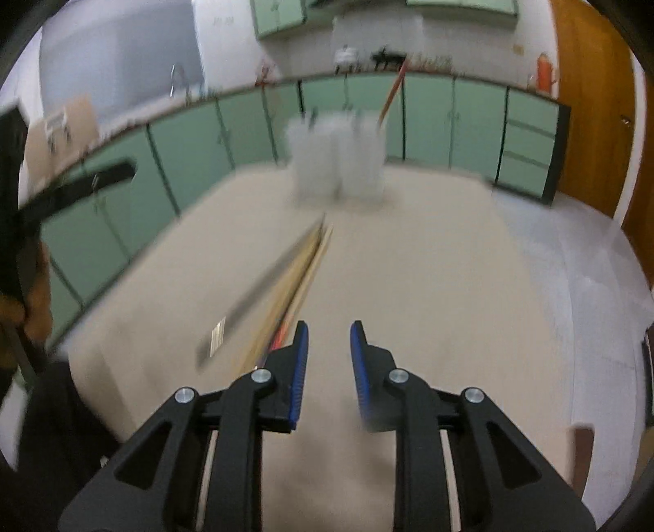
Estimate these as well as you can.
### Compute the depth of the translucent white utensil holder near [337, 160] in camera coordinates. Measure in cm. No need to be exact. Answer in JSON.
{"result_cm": 35}

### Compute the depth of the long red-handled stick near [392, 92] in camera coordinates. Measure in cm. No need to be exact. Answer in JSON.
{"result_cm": 24}

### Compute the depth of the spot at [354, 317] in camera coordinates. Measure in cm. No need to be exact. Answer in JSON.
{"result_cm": 23}

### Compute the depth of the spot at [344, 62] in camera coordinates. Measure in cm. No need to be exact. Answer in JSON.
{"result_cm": 161}

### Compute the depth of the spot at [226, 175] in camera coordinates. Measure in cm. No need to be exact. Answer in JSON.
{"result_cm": 157}

